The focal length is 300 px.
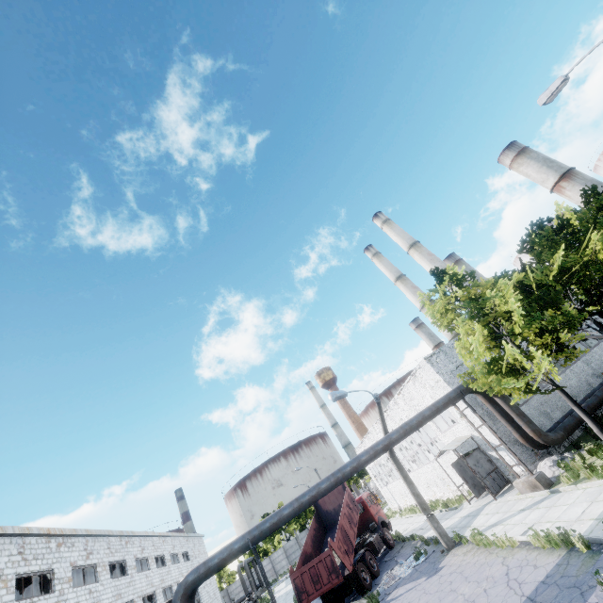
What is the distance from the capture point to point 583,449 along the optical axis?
13469 millimetres

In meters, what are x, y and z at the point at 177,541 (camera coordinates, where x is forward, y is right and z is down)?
(35.25, -14.49, 28.03)

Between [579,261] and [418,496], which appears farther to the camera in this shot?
[418,496]

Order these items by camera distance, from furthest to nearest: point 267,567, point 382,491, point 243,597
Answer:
point 267,567 → point 243,597 → point 382,491

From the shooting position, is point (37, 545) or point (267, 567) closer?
point (37, 545)

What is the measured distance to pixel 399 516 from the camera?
31.5m

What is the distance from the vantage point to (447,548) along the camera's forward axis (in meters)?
14.5

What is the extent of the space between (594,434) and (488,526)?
6.72 m

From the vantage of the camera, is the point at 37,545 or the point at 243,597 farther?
the point at 243,597

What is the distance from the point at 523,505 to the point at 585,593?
7.84m

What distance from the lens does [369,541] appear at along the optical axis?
1955cm

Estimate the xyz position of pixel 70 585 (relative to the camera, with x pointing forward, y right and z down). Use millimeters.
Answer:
(16578, -12719, 15620)

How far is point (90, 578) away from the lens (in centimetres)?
1950

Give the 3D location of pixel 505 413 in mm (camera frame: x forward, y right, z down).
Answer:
(16438, 11121, 6087)

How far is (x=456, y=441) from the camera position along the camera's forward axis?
62.3 ft

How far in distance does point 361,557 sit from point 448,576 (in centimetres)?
810

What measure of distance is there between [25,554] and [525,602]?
68.8 feet

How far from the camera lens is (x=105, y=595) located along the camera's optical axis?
1906 cm

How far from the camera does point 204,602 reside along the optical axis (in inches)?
1391

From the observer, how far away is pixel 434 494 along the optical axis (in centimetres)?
2553

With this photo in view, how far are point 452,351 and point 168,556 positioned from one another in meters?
34.6

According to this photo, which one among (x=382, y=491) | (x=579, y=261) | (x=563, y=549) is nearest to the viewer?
(x=563, y=549)

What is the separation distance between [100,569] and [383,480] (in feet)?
90.7
